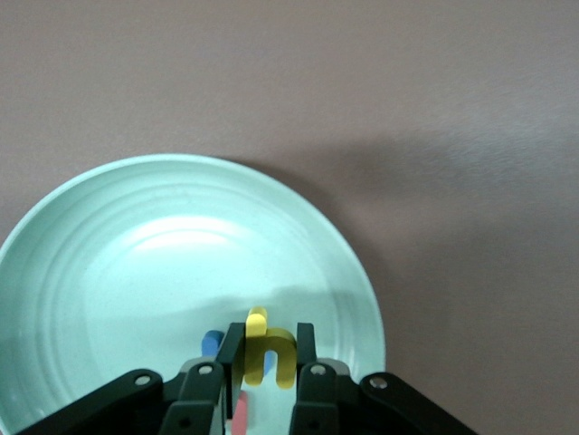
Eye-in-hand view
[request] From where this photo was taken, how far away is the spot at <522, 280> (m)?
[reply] 0.190 metres from the camera.
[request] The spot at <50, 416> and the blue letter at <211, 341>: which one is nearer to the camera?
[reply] The spot at <50, 416>.
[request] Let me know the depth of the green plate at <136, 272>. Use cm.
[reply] Somewhere near 19.0 centimetres.
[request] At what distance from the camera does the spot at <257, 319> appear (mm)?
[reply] Roughly 145 millimetres.
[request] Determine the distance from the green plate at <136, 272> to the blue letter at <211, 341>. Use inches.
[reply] I'd say 2.2 inches.
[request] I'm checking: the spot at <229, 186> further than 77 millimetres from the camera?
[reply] Yes.
